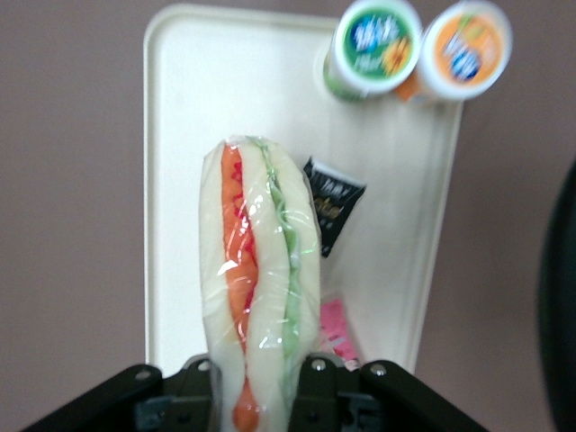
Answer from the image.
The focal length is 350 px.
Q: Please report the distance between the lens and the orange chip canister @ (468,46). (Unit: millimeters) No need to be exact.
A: Approximately 212 mm
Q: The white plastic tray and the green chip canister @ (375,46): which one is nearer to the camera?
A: The green chip canister
